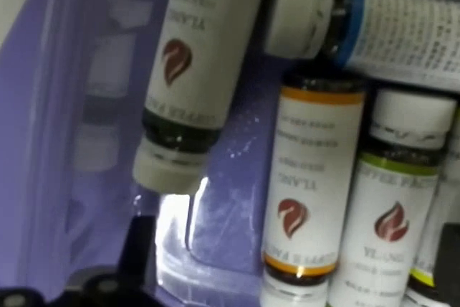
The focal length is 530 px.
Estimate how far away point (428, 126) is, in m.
0.15
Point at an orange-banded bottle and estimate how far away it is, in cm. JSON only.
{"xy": [323, 93], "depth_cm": 14.2}
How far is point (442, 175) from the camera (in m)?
0.16
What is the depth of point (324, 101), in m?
0.14
